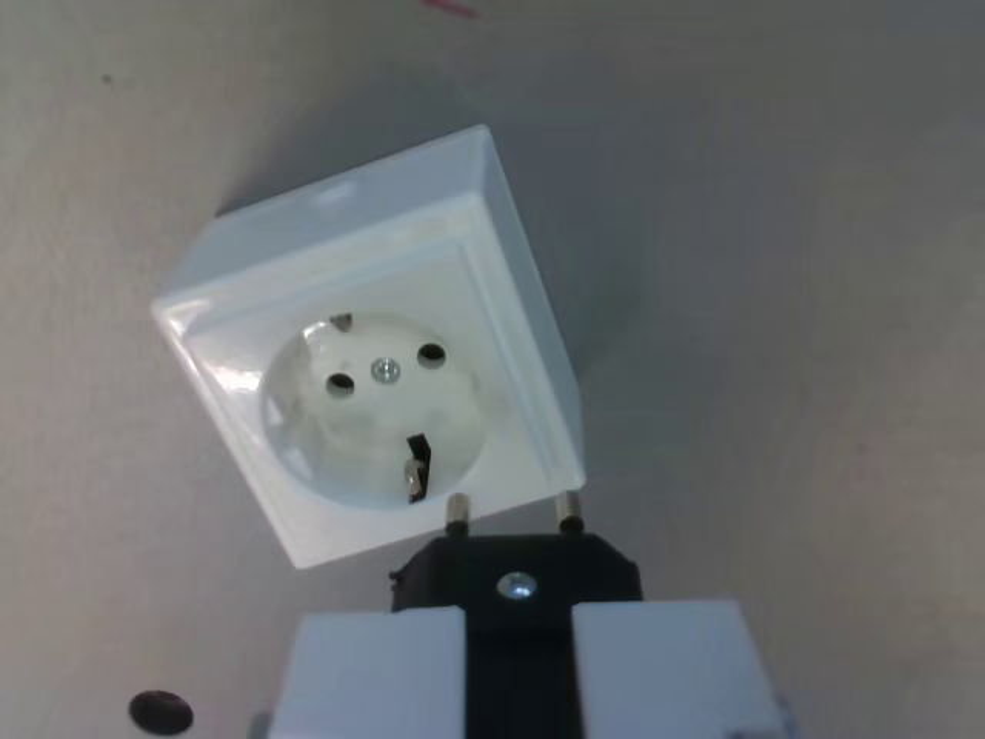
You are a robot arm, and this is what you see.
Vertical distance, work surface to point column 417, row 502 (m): 0.052
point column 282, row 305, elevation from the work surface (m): 0.053
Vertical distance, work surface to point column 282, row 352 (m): 0.051
